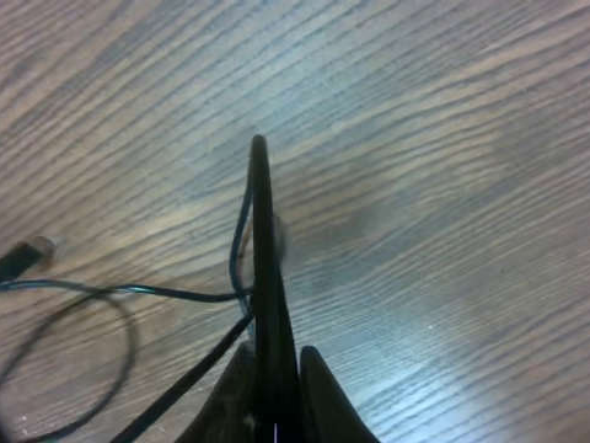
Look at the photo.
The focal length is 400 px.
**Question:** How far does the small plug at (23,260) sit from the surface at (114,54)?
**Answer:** roughly 0.14 metres

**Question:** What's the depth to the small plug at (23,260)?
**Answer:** roughly 0.26 metres

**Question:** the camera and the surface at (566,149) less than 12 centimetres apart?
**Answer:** no

